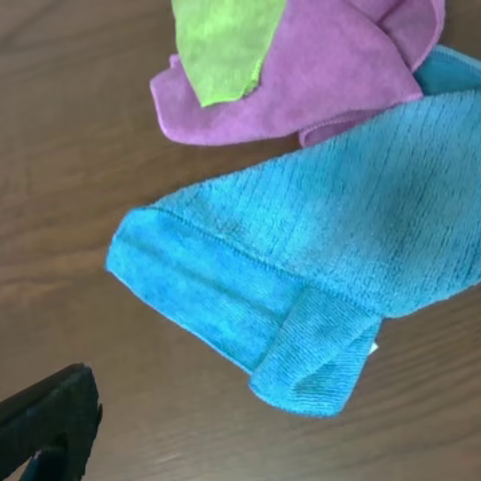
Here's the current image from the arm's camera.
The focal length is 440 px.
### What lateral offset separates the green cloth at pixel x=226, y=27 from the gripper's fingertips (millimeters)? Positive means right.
-57

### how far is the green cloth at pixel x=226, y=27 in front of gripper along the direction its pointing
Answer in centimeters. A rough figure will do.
28

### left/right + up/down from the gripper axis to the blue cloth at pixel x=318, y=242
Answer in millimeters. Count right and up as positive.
(10, -46)

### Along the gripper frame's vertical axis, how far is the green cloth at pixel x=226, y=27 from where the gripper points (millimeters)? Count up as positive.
81

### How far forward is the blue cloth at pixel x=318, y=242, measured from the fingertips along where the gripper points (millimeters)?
178

